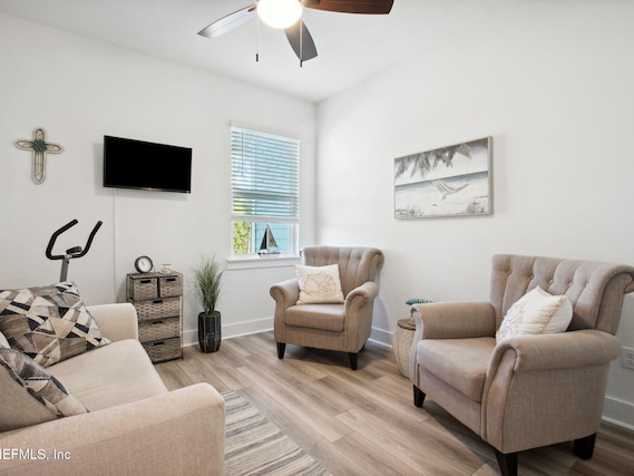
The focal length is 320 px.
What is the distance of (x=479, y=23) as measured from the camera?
103 inches

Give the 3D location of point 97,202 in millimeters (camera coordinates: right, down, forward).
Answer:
(-1936, -314, 2781)

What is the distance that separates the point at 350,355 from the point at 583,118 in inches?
92.1

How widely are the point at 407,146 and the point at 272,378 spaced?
2432 mm

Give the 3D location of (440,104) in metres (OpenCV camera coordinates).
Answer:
(1.09, -1.19, 2.93)

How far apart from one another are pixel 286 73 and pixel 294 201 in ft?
4.76

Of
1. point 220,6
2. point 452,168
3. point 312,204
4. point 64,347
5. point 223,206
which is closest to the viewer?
point 64,347

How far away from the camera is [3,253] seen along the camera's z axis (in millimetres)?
2394

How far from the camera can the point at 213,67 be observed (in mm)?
3289

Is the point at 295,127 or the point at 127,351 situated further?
the point at 295,127

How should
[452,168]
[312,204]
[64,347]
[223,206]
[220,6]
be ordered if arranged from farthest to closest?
1. [312,204]
2. [223,206]
3. [452,168]
4. [220,6]
5. [64,347]

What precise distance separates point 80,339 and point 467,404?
2.08 m

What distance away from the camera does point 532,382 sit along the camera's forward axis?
58.9 inches

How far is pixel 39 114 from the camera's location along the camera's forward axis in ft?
8.28

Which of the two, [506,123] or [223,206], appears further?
[223,206]

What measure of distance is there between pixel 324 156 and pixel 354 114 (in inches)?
25.5

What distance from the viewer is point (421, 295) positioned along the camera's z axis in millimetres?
3074

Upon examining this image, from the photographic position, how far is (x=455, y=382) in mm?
1693

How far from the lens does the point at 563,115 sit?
2.23 meters

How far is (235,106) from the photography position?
11.8 ft

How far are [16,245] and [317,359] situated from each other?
103 inches

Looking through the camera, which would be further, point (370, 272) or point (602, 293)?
point (370, 272)

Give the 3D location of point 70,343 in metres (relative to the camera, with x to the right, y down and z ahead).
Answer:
(-1.32, 0.57, 1.69)
